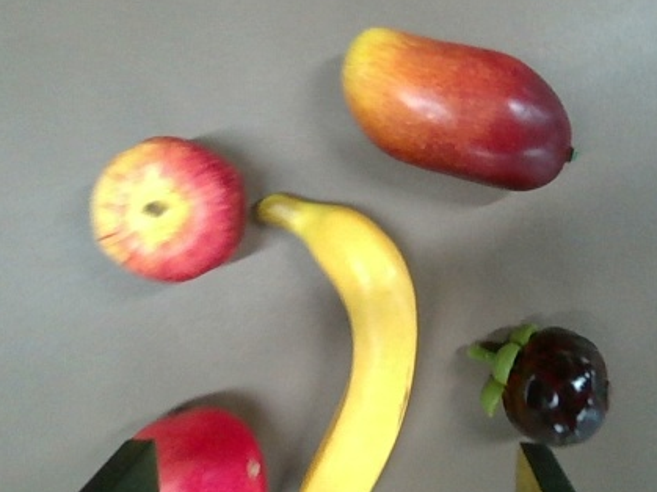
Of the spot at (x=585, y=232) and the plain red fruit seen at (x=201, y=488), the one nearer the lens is the plain red fruit seen at (x=201, y=488).
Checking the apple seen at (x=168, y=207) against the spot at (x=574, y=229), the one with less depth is the apple seen at (x=168, y=207).
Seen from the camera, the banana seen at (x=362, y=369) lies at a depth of 32 centimetres.
